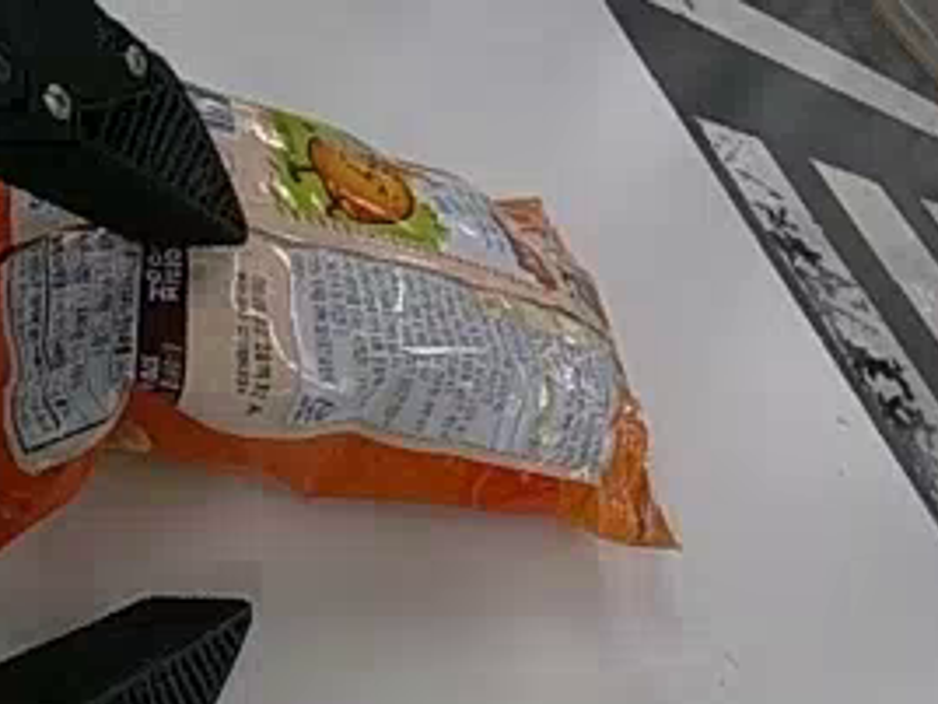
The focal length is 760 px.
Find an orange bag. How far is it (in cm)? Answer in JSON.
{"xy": [369, 359], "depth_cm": 19.5}
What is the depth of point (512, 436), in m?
0.224
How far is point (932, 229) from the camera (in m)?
3.534
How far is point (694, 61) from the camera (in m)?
3.127
